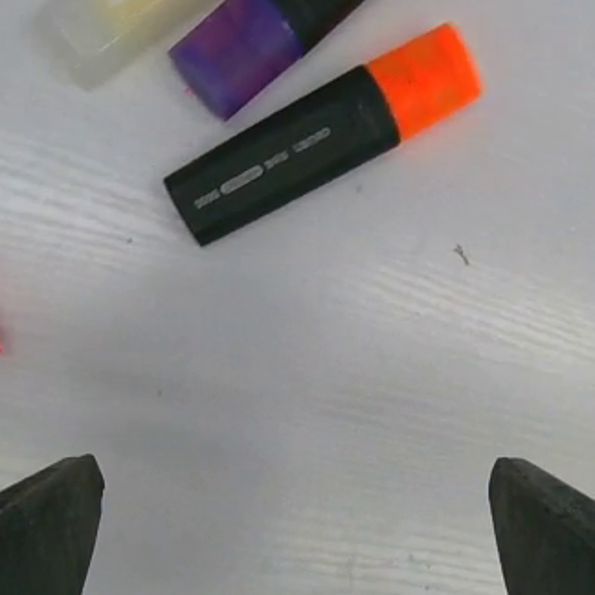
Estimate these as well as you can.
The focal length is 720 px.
(1) Robot, how far forward along the approach axis is the peach-orange pen cap from your fingertips? Roughly is fine. Spell it out.
Solution: Thirteen centimetres.
(2) Find the left/right offset of the peach-orange pen cap relative to the tips of the gripper. Roughly is fine. Spell it out.
Solution: Four centimetres right.
